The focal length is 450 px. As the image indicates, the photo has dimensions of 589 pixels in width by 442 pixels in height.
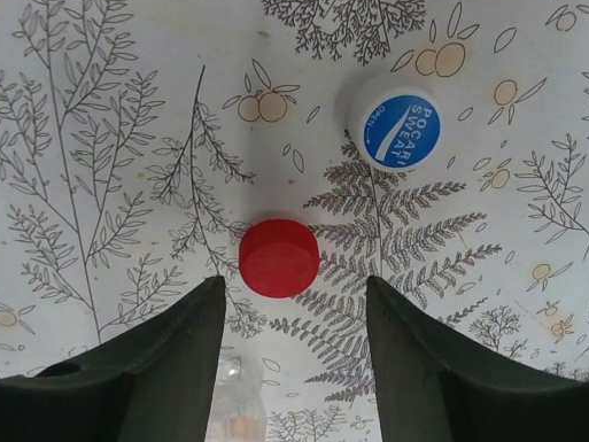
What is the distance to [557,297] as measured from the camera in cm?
20.7

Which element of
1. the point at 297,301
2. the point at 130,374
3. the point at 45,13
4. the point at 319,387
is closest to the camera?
the point at 130,374

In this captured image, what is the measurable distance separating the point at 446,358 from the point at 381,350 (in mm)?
38

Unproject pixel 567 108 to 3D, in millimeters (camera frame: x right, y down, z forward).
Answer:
(96, -40, 157)

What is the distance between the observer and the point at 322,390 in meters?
0.23

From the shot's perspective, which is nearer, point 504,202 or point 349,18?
point 349,18

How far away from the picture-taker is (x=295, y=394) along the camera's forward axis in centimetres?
23.4

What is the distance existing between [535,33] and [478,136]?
0.119 feet

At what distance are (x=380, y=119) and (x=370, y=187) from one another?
0.04m

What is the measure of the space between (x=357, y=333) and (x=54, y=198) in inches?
5.55

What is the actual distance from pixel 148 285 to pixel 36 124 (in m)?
0.07

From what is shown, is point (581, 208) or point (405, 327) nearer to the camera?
point (405, 327)

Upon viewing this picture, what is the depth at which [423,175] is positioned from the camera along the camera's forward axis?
169 millimetres

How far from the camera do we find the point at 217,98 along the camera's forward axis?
5.88 inches

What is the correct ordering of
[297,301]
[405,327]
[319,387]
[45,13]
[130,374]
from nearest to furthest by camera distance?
[130,374]
[405,327]
[45,13]
[297,301]
[319,387]

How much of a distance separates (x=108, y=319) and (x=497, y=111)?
179 millimetres

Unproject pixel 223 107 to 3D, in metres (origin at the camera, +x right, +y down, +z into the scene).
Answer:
(-0.024, -0.038, 0.151)

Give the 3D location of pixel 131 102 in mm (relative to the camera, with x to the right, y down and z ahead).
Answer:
(-53, -39, 149)

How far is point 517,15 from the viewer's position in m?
0.14

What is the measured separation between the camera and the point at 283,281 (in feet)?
0.57

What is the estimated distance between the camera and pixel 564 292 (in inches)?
8.07

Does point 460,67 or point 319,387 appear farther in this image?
point 319,387

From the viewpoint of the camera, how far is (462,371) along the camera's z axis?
0.07 metres
